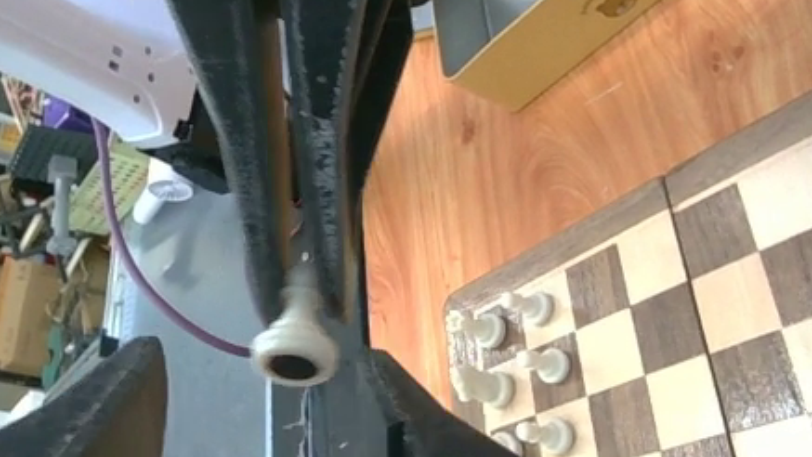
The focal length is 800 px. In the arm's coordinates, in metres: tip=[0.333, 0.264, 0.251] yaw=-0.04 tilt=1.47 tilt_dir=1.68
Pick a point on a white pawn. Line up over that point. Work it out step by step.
White pawn: at (545, 363)
Where the gripper would land: (292, 366)
Offset right in the image ≈ -0.096 m (measured in the arm's xy plane; from this camera angle, the point appears right of the landing spot)
Offset up in the image ≈ 0.077 m
Image right, in the arm's axes = (cos(yaw), sin(yaw)) = (cos(-0.04), sin(-0.04)) = (0.999, -0.040)
Image up, in the arm's axes = (-sin(yaw), cos(yaw)) = (0.040, 0.999)
Move = offset right × image right + offset up × image up = -0.096 × (0.999, -0.040) + 0.077 × (0.040, 0.999) = (-0.093, 0.081) m
Target = tip + move = (0.333, 0.264) + (-0.093, 0.081) = (0.240, 0.345) m
Distance to move = √((-0.093)² + 0.081²) = 0.123 m
Already lined up (within 0.02 m)? 0.123 ≥ 0.02, so no
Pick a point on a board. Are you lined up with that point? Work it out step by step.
Board: at (727, 285)
Where the gripper would land: (292, 366)
Offset right in the image ≈ -0.012 m (measured in the arm's xy plane; from this camera angle, the point appears right of the landing spot)
Offset up in the image ≈ 0.082 m
Image right, in the arm's axes = (cos(yaw), sin(yaw)) = (cos(-0.04), sin(-0.04)) = (0.999, -0.040)
Image up, in the arm's axes = (-sin(yaw), cos(yaw)) = (0.040, 0.999)
Move = offset right × image right + offset up × image up = -0.012 × (0.999, -0.040) + 0.082 × (0.040, 0.999) = (-0.009, 0.082) m
Target = tip + move = (0.333, 0.264) + (-0.009, 0.082) = (0.324, 0.346) m
Distance to move = √((-0.009)² + 0.082²) = 0.082 m
Lined up (within 0.02 m)? 0.082 ≥ 0.02, so no
